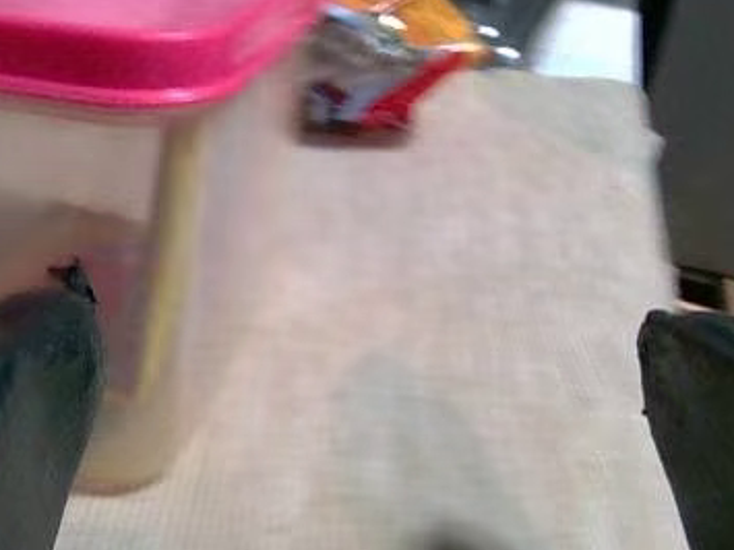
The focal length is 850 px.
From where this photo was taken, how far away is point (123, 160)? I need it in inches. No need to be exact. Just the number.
4
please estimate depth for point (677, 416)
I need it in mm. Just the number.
96
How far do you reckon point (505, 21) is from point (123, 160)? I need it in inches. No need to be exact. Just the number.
14
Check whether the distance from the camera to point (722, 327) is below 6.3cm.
no
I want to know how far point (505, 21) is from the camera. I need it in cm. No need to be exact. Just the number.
42
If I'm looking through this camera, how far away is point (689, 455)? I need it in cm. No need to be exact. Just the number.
9
